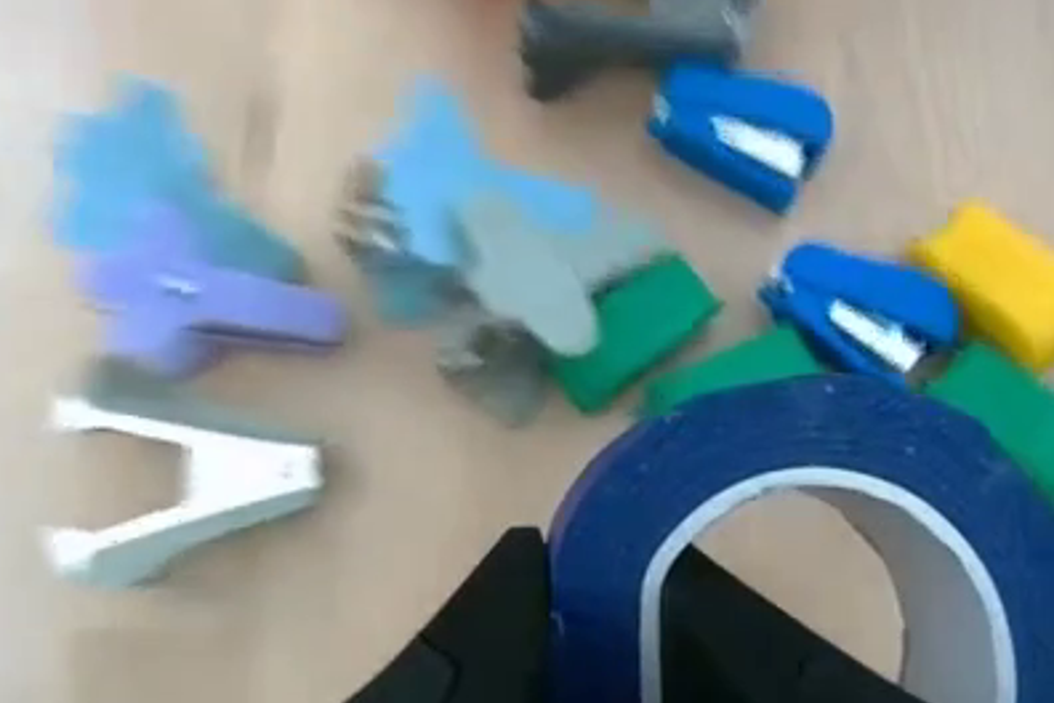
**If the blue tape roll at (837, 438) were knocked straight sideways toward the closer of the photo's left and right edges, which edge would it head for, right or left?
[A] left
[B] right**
B

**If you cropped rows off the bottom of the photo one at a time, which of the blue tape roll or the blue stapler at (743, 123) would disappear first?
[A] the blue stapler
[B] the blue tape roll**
B

